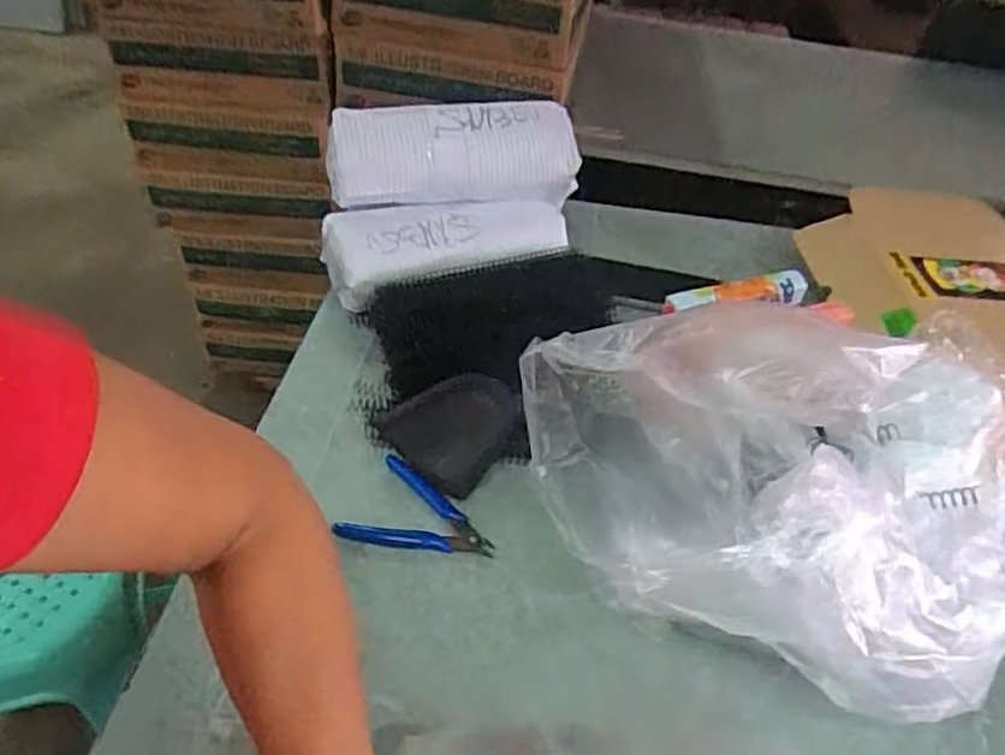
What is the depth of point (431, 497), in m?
0.598
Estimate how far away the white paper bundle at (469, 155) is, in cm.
82.1
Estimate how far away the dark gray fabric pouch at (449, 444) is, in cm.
65.7
